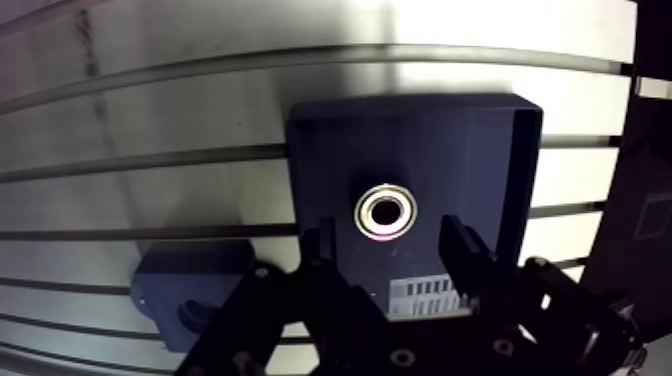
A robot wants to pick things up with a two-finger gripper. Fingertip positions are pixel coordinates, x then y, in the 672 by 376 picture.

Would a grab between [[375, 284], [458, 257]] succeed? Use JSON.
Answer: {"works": false, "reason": "misses"}

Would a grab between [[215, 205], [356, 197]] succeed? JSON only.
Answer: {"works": false, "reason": "finger_hits_object"}

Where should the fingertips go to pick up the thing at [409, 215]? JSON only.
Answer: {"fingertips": [[336, 221], [430, 192]]}

